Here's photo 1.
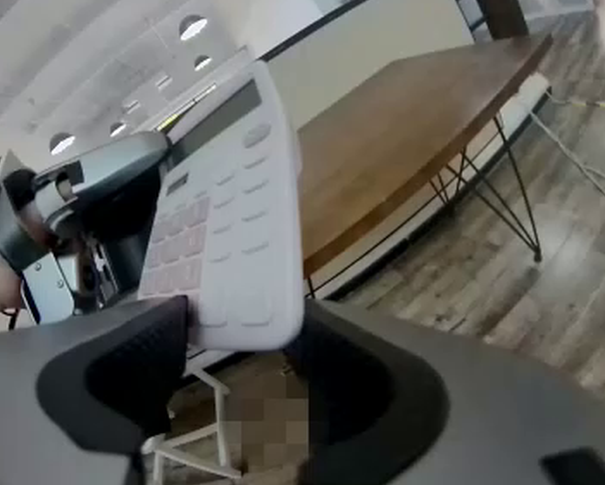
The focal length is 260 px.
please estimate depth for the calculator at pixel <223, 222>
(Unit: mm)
Around 105 mm.
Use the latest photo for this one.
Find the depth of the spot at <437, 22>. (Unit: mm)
Around 839 mm.
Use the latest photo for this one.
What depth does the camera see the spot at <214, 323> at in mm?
Around 96 mm.
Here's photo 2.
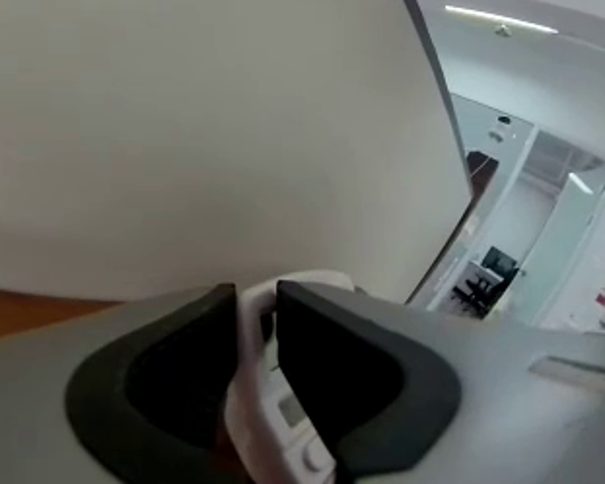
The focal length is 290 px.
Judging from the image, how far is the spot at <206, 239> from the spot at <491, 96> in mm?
Around 3728 mm.
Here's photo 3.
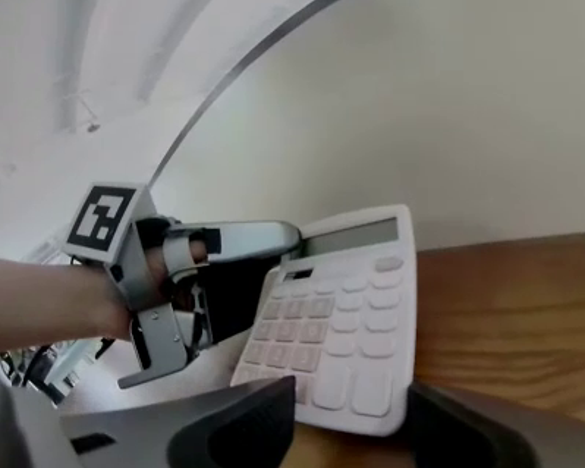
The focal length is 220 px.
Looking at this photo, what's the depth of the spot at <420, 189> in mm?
Around 176 mm.
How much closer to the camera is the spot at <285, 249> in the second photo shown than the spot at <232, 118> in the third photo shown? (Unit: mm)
40 mm.
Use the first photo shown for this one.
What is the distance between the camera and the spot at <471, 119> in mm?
Around 369 mm.
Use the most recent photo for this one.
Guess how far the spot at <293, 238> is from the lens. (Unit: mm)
Around 179 mm.
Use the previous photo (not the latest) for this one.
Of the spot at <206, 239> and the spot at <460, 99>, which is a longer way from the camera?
The spot at <460, 99>.
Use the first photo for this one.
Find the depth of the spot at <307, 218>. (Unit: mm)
Around 439 mm.
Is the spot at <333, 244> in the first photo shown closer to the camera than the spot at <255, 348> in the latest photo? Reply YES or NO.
NO.
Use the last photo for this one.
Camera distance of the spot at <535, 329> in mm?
Around 69 mm.
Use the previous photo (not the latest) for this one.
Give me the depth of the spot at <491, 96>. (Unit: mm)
Around 2768 mm.
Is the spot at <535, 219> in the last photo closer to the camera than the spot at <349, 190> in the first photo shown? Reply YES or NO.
YES.
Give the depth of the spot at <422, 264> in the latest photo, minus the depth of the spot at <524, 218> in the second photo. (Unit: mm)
-3124 mm.
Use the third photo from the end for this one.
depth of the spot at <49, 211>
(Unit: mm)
Around 124 mm.
